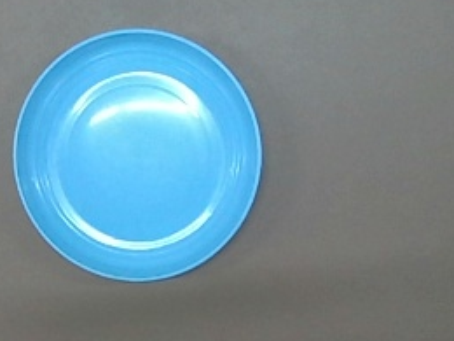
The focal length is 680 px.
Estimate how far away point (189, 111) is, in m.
0.542
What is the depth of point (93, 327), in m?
0.588
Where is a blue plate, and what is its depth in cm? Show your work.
Position in the image: (138, 139)
Endpoints: (137, 30), (137, 280)
Size in the image = 280 - 30 = 250 px
Actual size ≈ 19.7 cm
Depth = focal length * actual size / size in the image = 680 * 19.7 / 250 = 53.6 cm
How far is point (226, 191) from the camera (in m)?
0.547
